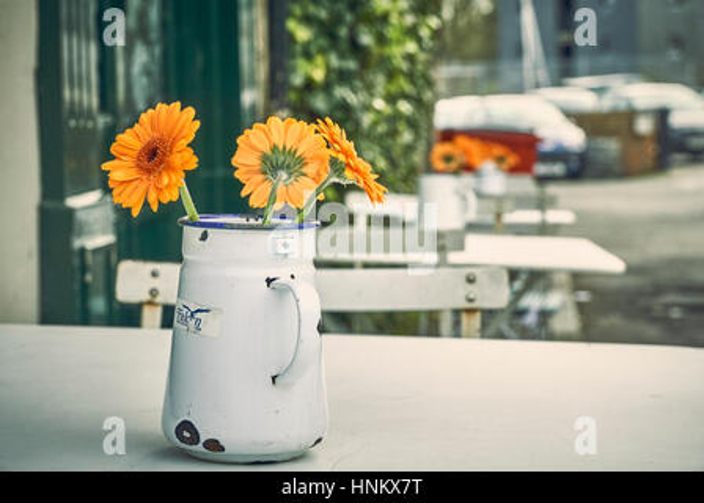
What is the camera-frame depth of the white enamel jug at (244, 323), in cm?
108.5
